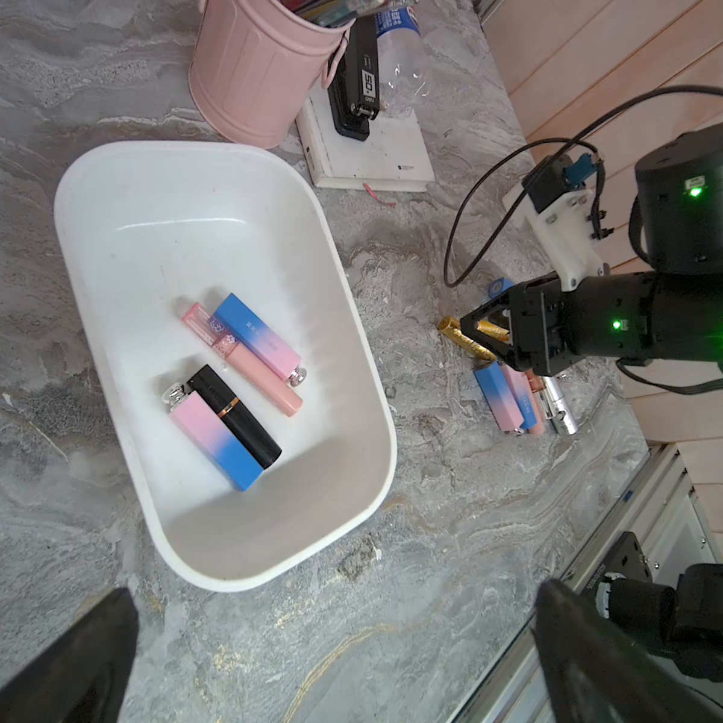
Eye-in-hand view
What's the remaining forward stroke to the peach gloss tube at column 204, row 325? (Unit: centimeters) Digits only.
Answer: 20.3
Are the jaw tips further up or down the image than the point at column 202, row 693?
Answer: up
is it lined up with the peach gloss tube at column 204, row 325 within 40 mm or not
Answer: no
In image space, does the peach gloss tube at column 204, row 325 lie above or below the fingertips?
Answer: above
